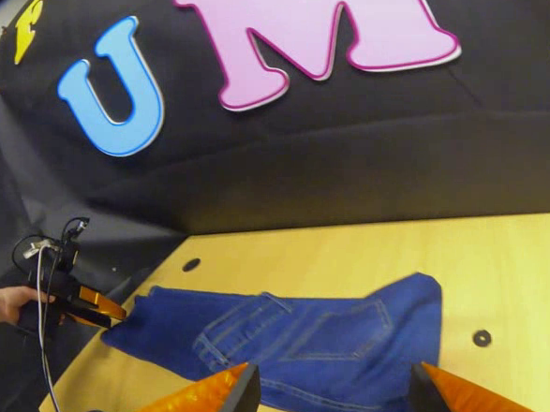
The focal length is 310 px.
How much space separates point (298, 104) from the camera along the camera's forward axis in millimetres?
429

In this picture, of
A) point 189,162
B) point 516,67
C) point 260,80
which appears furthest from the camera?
point 189,162

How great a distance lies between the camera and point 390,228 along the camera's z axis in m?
0.531

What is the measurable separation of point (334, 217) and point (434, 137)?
257 mm

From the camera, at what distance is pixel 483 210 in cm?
42.0

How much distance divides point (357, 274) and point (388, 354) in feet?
0.685

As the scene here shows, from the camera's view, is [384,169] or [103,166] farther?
[103,166]

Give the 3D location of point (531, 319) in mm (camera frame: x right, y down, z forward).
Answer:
(301, 145, 233)

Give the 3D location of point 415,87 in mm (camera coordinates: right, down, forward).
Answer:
(179, -190, 346)

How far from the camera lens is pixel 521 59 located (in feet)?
0.823

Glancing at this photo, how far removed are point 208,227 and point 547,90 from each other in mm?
776

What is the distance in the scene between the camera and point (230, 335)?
0.349 metres

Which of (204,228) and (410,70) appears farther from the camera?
(204,228)

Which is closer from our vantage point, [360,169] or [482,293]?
[482,293]

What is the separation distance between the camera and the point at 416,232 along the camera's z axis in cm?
48.6

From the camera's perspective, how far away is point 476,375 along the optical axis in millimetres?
215

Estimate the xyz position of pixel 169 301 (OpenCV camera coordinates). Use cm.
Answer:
(-23.1, 22.0, 57.9)

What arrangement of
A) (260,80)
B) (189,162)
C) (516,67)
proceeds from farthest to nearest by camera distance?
(189,162)
(260,80)
(516,67)

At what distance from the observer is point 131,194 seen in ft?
2.407

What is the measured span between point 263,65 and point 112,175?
0.526 metres

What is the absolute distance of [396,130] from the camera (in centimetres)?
39.7

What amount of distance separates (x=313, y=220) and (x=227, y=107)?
0.295 metres

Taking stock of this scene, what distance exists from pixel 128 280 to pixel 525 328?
1.168 meters
